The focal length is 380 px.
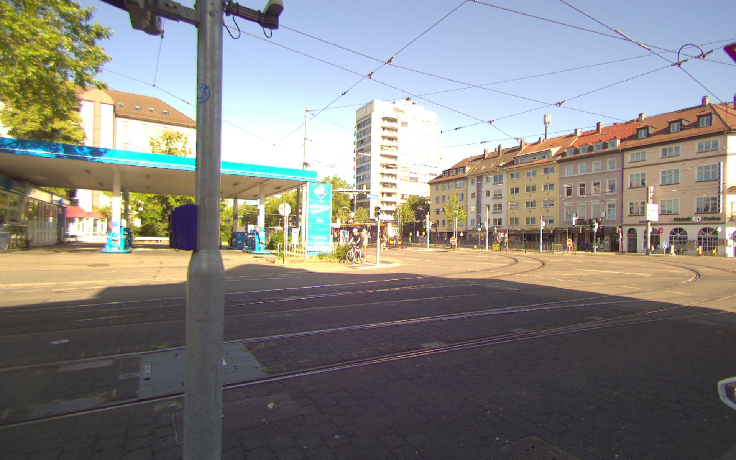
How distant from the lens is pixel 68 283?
35.1ft

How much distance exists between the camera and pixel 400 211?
76097 mm

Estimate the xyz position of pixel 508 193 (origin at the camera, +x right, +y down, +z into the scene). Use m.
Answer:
(26.26, -7.20, 71.82)

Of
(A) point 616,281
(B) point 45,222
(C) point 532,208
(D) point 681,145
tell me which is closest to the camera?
(A) point 616,281

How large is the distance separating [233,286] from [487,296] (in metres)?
6.04

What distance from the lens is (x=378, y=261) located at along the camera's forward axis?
756 inches

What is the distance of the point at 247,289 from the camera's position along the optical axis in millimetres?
8833

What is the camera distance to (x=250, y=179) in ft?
83.6

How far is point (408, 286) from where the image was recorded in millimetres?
9903

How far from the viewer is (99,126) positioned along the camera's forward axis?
48.5 m

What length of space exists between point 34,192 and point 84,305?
2832 centimetres

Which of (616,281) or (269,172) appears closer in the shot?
(616,281)

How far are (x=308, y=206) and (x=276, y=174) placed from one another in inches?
182

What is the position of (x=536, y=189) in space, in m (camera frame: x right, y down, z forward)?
(29.28, -7.40, 66.88)

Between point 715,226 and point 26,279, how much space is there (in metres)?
62.1

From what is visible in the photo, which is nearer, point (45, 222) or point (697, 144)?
point (45, 222)

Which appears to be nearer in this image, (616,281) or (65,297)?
(65,297)

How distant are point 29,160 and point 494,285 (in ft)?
78.1

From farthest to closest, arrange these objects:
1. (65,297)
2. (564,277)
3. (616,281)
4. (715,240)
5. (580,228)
1. (580,228)
2. (715,240)
3. (564,277)
4. (616,281)
5. (65,297)

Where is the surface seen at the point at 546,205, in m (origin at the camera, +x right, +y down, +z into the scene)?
(30.32, -4.59, 65.09)

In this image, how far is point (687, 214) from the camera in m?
48.0

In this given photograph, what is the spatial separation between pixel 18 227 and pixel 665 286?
29.7 meters

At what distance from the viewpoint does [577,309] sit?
23.2 ft
